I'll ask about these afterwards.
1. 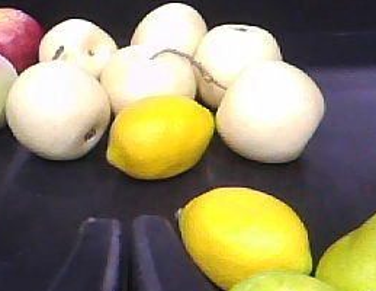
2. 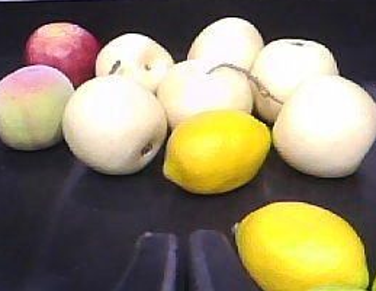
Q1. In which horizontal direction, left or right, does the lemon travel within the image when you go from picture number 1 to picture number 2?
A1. Right

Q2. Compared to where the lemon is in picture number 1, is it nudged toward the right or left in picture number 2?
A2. Right

